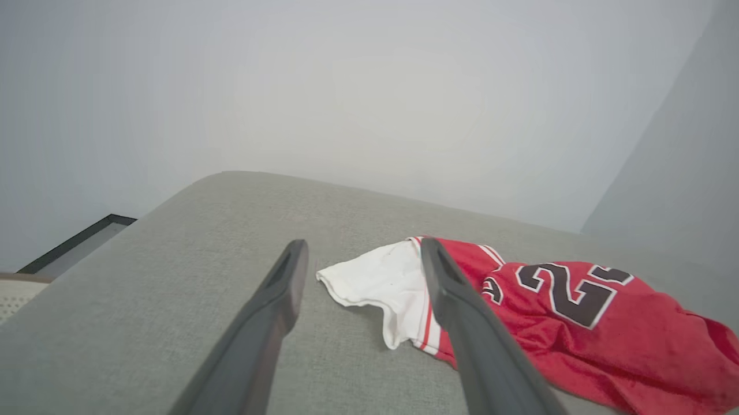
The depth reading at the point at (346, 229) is 37.2 cm.
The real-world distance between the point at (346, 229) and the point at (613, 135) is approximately 68.9 cm.
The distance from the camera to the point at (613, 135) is 64.6 cm.
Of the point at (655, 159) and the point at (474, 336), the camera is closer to the point at (474, 336).
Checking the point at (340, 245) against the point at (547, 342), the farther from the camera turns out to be the point at (340, 245).
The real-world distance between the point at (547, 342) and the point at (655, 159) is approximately 74.1 cm.
